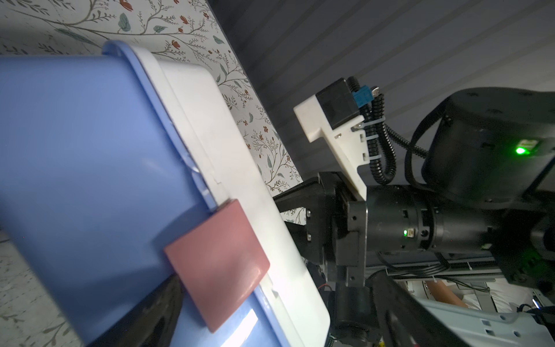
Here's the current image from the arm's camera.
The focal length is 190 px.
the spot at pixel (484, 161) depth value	11.7 centimeters
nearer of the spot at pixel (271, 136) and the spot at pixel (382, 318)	The spot at pixel (382, 318)
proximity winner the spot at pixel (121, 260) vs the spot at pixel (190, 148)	The spot at pixel (121, 260)
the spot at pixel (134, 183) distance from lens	9.3 centimeters
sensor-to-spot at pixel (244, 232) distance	11.1 centimeters
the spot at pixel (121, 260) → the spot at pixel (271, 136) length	43.3 centimeters
